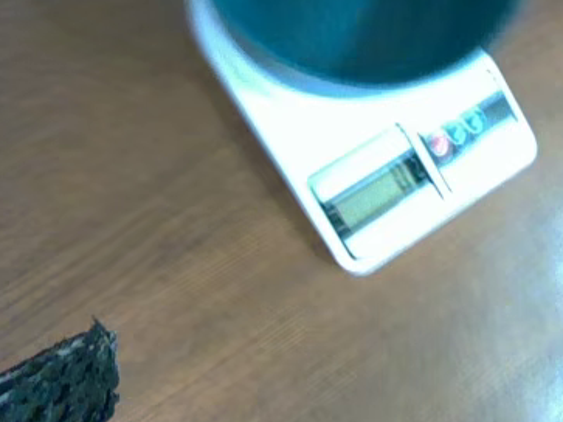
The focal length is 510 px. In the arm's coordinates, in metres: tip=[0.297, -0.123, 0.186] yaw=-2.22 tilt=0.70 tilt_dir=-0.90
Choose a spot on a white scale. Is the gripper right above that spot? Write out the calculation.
White scale: at (390, 155)
Going straight down, the gripper lands at: (284, 321)
Offset right in the image ≈ 0.057 m
Offset up in the image ≈ 0.096 m
Image right, in the arm's axes = (cos(yaw), sin(yaw)) = (cos(-2.22), sin(-2.22)) = (-0.605, -0.797)
Image up, in the arm's axes = (-sin(yaw), cos(yaw)) = (0.797, -0.605)
Move = offset right · image right + offset up · image up = 0.057 · (-0.605, -0.797) + 0.096 · (0.797, -0.605) = (0.042, -0.104) m
New position = tip + move = (0.297, -0.123) + (0.042, -0.104) = (0.339, -0.227) m
Distance to move = √(0.042² + (-0.104)²) = 0.112 m
Lined up (within 0.02 m)? 0.112 ≥ 0.02, so no
